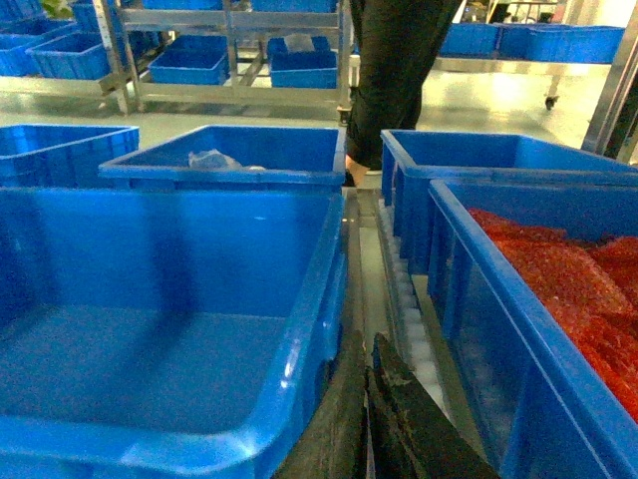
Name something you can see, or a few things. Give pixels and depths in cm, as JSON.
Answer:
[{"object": "roller rail", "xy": [410, 320], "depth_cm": 53.2}]

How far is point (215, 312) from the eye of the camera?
50.5cm

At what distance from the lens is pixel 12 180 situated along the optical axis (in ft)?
2.064

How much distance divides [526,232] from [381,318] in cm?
21.7

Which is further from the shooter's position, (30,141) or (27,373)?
(30,141)

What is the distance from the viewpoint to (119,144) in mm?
923

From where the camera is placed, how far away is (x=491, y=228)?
1.645ft

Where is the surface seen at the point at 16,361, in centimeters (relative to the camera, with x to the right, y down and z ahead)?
(-34.6, 12.8, 44.2)

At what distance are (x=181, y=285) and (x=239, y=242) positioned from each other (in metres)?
0.101

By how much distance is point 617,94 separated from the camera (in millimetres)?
732

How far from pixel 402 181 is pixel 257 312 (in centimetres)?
31.3

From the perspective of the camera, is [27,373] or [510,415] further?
[27,373]

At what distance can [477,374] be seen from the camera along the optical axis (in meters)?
0.367

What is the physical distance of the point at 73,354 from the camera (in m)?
0.450

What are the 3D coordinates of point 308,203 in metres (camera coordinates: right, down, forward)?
(-0.020, -0.048, 0.431)

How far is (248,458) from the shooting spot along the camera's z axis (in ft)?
0.444

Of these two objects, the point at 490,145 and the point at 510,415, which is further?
the point at 490,145

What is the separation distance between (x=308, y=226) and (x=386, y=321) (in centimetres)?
20.2
